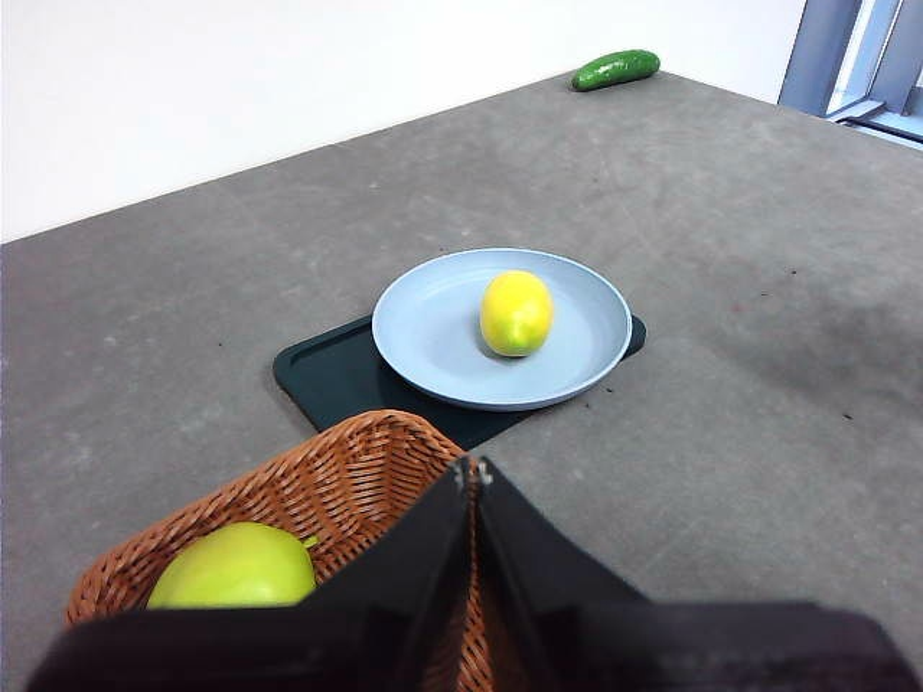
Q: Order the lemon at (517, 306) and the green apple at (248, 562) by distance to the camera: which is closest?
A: The green apple
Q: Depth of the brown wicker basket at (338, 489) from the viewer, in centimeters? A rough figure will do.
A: 38 centimeters
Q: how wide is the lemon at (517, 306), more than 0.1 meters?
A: No
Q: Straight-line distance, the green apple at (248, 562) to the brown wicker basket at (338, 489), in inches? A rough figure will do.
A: 4 inches
